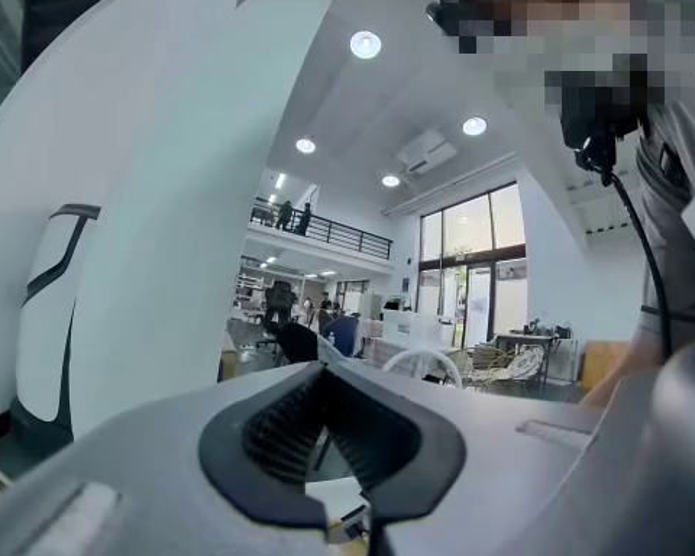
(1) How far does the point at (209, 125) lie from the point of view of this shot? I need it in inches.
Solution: About 13.7 in.
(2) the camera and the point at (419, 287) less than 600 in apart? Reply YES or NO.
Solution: YES
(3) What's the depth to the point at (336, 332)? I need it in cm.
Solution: Approximately 212.5 cm.
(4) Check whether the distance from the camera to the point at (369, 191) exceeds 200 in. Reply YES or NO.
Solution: YES
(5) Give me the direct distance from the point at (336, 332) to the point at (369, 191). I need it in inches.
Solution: The distance is about 249.1 in.
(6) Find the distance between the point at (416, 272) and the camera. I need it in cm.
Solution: 673.8 cm.
